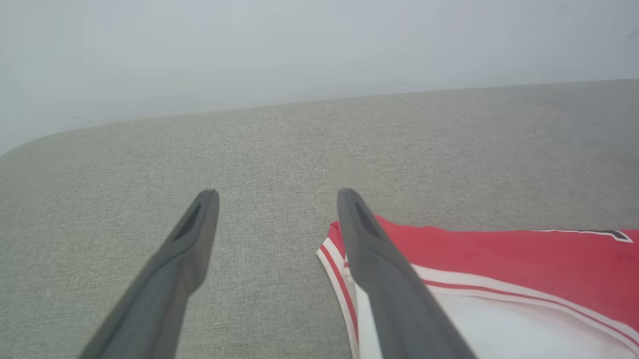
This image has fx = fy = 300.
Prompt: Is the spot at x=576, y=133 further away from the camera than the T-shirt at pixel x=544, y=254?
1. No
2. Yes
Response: 2.

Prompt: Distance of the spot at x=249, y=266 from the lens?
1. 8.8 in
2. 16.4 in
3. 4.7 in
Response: 1.

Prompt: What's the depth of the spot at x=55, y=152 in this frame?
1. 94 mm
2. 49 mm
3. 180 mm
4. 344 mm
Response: 4.

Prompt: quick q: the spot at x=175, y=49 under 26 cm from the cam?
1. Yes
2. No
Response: 2.

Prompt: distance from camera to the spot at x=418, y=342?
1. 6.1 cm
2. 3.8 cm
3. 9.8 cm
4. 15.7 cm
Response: 1.

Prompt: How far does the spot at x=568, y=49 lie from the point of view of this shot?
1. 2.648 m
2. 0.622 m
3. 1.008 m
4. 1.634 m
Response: 2.

